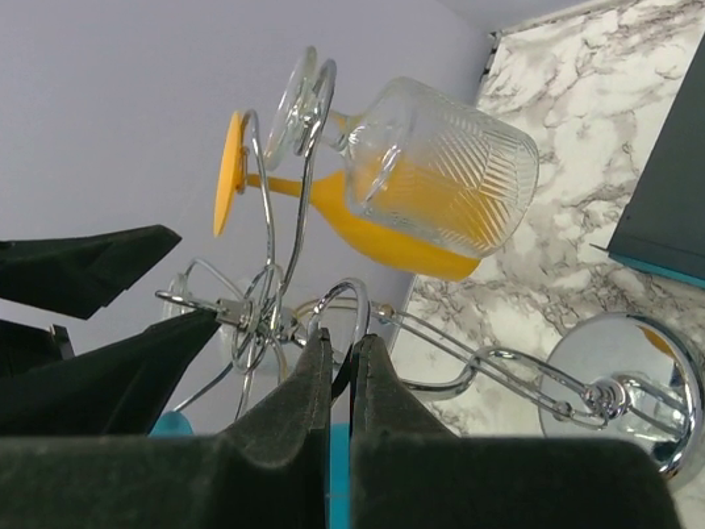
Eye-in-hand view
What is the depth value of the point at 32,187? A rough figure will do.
Approx. 22 inches.
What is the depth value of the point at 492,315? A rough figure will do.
Approx. 22 inches.
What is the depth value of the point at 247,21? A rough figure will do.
Approx. 24 inches.
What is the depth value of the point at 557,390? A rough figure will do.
Approx. 18 inches.
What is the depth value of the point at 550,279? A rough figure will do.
Approx. 20 inches.
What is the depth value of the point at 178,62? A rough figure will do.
Approx. 23 inches.
